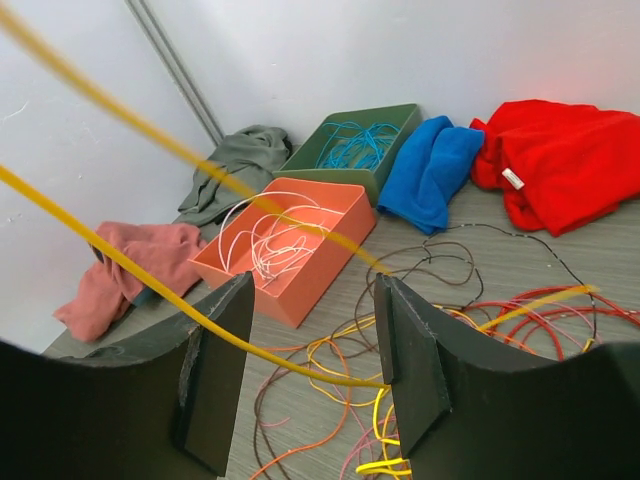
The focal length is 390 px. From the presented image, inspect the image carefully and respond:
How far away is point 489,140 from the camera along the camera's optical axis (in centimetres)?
49.1

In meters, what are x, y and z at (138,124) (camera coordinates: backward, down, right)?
(-0.781, -0.231, -0.368)

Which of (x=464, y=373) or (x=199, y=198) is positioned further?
(x=199, y=198)

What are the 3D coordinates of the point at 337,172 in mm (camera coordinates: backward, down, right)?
(-560, -96, 23)

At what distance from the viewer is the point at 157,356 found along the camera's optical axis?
70mm

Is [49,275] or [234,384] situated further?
[49,275]

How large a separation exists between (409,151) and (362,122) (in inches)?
7.65

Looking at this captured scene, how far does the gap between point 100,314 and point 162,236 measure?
0.150 metres

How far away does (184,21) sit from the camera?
749 mm

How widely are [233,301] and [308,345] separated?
1.095 ft

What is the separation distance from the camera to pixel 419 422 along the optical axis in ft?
0.300

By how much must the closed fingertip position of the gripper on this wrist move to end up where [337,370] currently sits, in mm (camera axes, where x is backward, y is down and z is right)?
(-249, 115, 19)

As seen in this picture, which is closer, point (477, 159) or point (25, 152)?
point (477, 159)

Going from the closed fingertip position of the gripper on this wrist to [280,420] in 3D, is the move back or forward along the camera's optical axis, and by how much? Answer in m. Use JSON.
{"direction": "forward", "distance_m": 0.233}

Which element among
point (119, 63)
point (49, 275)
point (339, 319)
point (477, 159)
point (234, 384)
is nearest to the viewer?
point (234, 384)

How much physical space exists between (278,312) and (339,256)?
0.341 feet

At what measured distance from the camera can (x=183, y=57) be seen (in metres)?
0.819

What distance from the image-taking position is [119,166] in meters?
0.769

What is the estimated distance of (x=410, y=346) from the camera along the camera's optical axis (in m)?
0.102

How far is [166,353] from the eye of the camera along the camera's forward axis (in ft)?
0.239

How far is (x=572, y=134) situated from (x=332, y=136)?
398 mm

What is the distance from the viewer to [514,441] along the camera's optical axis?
0.053 metres

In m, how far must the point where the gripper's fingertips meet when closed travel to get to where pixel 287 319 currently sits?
0.311

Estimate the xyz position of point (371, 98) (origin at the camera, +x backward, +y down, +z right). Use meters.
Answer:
(-0.674, -0.243, 0.086)

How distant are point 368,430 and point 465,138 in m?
0.364

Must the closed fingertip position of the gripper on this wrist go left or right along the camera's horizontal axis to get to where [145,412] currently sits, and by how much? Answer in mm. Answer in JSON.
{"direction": "left", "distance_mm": 25}

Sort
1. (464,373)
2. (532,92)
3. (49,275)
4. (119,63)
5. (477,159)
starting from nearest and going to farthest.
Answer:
(464,373)
(477,159)
(532,92)
(49,275)
(119,63)
